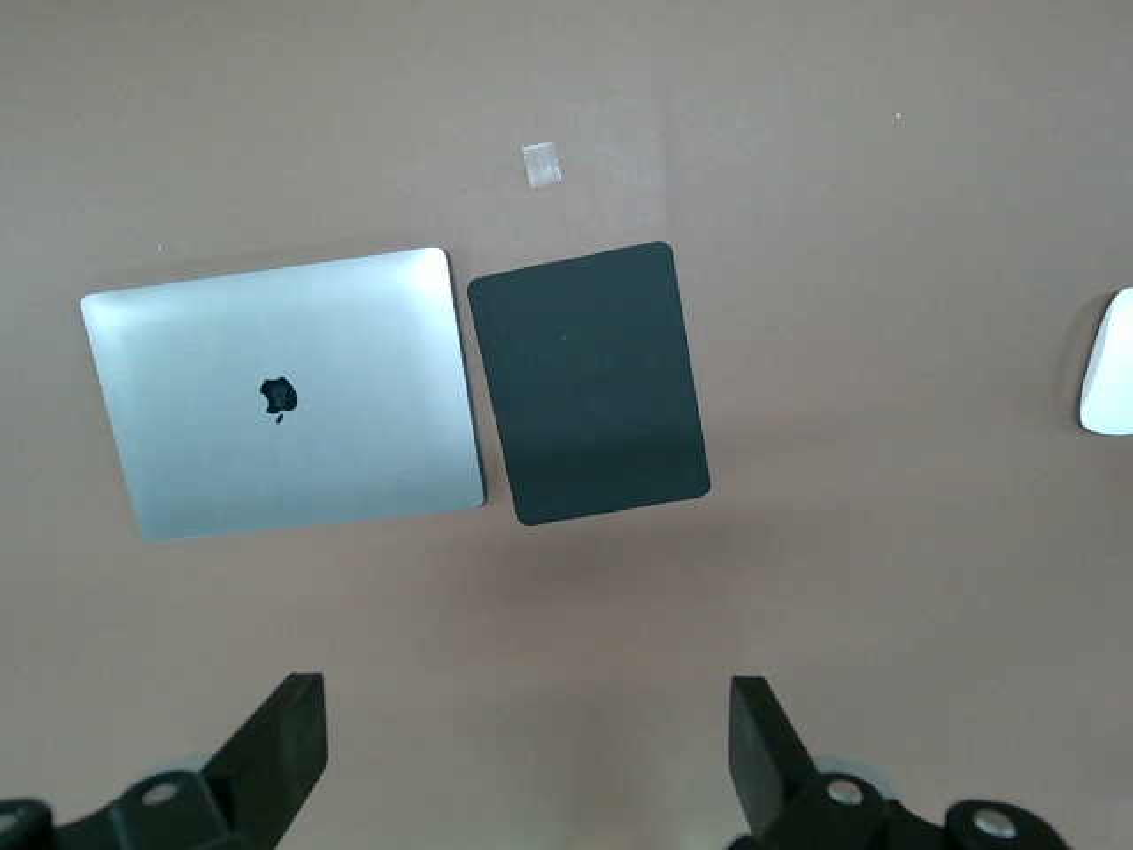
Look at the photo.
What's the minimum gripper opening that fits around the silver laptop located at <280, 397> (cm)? 21
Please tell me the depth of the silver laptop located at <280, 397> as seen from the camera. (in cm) 55
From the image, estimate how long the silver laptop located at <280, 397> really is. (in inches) 12
